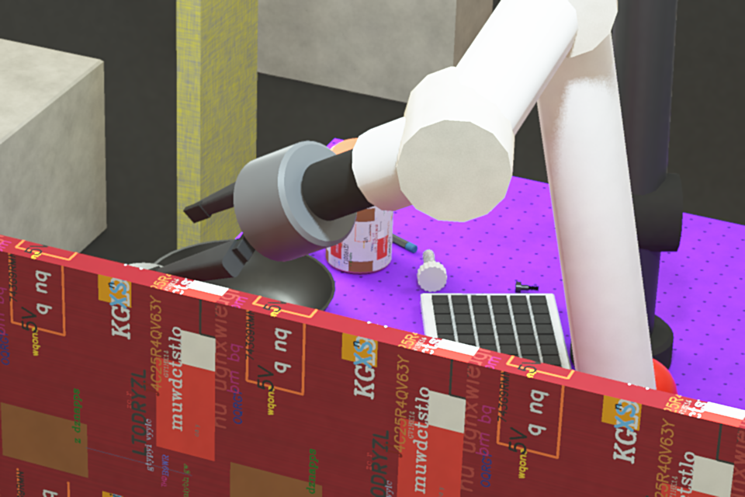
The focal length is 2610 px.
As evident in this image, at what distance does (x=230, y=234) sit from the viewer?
4128mm

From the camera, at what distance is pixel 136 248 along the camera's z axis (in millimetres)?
4193

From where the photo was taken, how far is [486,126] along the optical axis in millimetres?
1663

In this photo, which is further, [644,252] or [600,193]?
[644,252]

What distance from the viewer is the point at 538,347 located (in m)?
2.44

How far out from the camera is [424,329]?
2.49m

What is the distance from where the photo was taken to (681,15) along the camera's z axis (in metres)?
5.09

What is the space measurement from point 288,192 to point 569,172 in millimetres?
203

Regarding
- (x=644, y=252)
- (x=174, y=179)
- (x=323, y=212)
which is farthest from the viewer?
(x=174, y=179)

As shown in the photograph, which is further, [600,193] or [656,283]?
[656,283]

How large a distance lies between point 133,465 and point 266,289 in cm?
74.8

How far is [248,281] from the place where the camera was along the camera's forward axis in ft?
8.34

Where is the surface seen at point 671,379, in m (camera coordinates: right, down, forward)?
(0.266, 0.116, 2.315)

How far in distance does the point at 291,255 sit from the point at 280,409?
13.3 cm

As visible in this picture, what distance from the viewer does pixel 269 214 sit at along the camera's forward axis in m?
1.78

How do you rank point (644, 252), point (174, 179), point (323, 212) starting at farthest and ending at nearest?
point (174, 179) > point (644, 252) > point (323, 212)

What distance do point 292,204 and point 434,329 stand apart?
70.5 centimetres

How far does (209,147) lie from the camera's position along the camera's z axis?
3971 millimetres

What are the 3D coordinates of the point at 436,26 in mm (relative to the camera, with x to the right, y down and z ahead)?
(113, -393, 4604)

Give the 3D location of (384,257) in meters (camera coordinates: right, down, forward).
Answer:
(0.012, 0.009, 2.582)

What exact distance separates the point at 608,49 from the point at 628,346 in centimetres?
23.1
